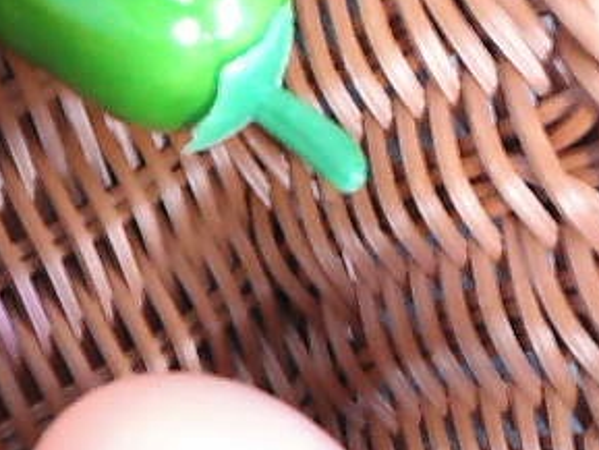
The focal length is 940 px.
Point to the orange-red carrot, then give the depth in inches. I can't tell, because I don't see any orange-red carrot.
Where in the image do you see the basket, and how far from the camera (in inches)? (546, 343), 5 inches
